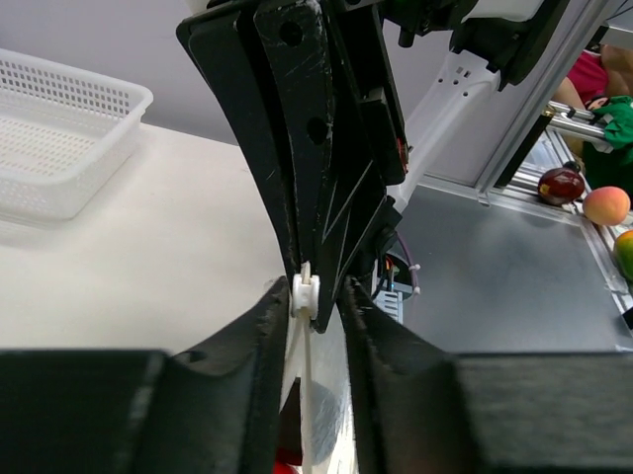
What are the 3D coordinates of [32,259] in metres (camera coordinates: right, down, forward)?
(-0.365, 0.024, 0.485)

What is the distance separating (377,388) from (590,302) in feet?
2.353

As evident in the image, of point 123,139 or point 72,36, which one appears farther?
point 72,36

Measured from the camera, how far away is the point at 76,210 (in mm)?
535

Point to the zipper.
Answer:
(306, 394)

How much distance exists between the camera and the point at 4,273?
464mm

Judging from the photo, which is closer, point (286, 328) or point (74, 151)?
point (286, 328)

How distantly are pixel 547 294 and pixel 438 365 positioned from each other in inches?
26.97

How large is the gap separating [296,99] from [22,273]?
1.610ft

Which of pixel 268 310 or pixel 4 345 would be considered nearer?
pixel 268 310

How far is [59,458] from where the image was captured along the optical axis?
0.097 ft

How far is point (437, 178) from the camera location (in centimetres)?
78.6

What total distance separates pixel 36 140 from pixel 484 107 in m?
0.767

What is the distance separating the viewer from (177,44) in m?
0.678

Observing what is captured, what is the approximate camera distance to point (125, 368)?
3.4 cm

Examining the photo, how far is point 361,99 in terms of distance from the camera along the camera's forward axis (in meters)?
0.169

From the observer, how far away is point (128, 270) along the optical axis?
502mm

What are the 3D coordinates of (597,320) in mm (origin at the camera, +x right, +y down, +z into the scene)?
(441, 128, 606)
